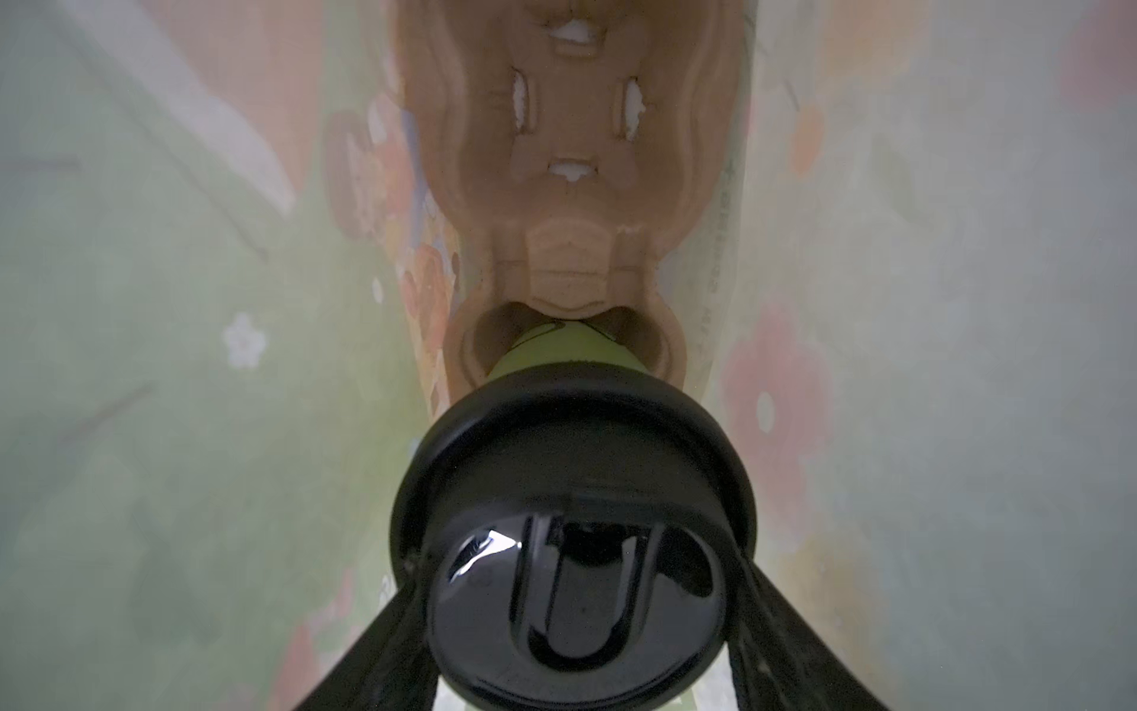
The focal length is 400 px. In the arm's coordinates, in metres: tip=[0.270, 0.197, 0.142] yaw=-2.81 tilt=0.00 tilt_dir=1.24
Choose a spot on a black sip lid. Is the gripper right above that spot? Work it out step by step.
Black sip lid: at (535, 537)
Spot straight below the gripper: (580, 578)
Gap right in the image ≈ -0.009 m
Gap up in the image ≈ 0.021 m
Image right, in the arm's axes = (cos(yaw), sin(yaw)) = (cos(-2.81), sin(-2.81)) = (-0.946, -0.326)
Image up, in the arm's axes = (-sin(yaw), cos(yaw)) = (0.326, -0.946)
Move = gap right × image right + gap up × image up = -0.009 × (-0.946, -0.326) + 0.021 × (0.326, -0.946) = (0.015, -0.017) m
New position = tip + move = (0.270, 0.197) + (0.015, -0.017) = (0.285, 0.180) m
Length of the move = √(0.015² + (-0.017)²) = 0.023 m
Lined up (within 0.02 m)? 0.023 ≥ 0.02, so no
